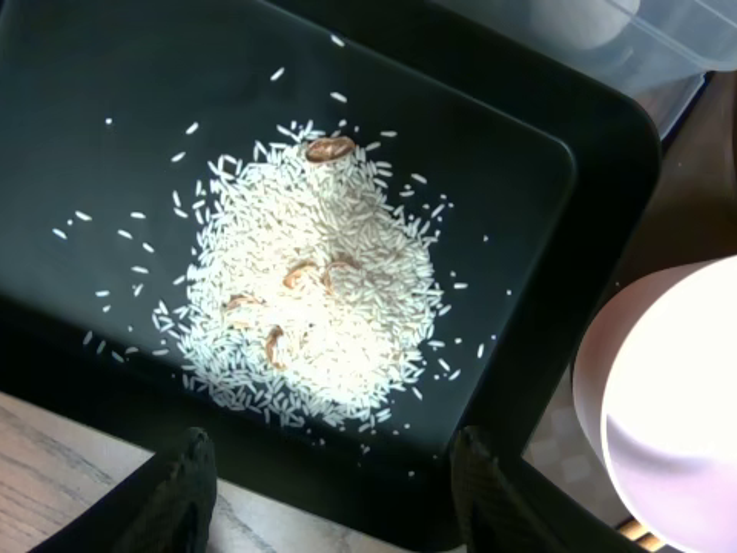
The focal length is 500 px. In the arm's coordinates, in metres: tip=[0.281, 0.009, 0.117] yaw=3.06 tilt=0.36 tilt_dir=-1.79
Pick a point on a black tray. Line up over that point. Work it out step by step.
Black tray: at (542, 158)
Spot straight below the gripper: (312, 326)
Error right in the image ≈ 0.098 m
Error up in the image ≈ 0.074 m
Image right, in the arm's axes = (cos(yaw), sin(yaw)) = (cos(3.06), sin(3.06)) = (-0.997, 0.082)
Image up, in the arm's axes = (-sin(yaw), cos(yaw)) = (-0.082, -0.997)
Move = error right * image right + error up * image up = 0.098 * (-0.997, 0.082) + 0.074 * (-0.082, -0.997) = (-0.104, -0.066) m
Target = tip + move = (0.281, 0.009) + (-0.104, -0.066) = (0.177, -0.057) m
Distance to move = sqrt((-0.104)^2 + (-0.066)^2) = 0.123 m
Lined up to begin with (within 0.02 m)? 0.123 >= 0.02, so no
